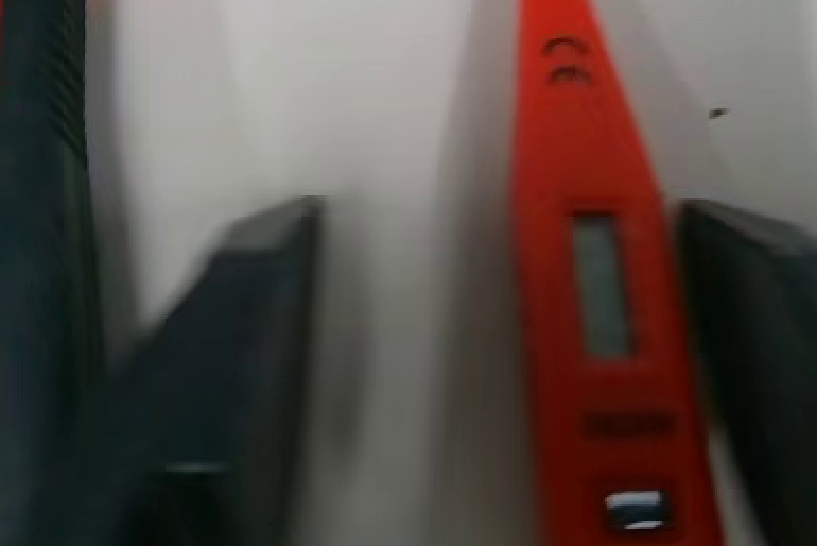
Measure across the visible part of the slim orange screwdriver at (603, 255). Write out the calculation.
Real size ≈ 1.7 cm
Opposite edges: (517, 270), (670, 244)
Size in the image = √((670 − 517)² + (270 − 244)²) = 155 px
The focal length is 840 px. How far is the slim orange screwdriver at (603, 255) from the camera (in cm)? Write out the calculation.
Distance from the camera = focal length × real size ÷ size in the image = 840 × 1.7 ÷ 155 = 9.2 cm
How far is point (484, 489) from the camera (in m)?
0.092
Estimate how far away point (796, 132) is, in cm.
10.6
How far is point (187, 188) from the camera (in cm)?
10.7
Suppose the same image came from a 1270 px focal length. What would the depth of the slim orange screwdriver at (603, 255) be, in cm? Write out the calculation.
Distance from the camera = focal length × real size ÷ size in the image = 1270 × 1.7 ÷ 155 = 13.9 cm
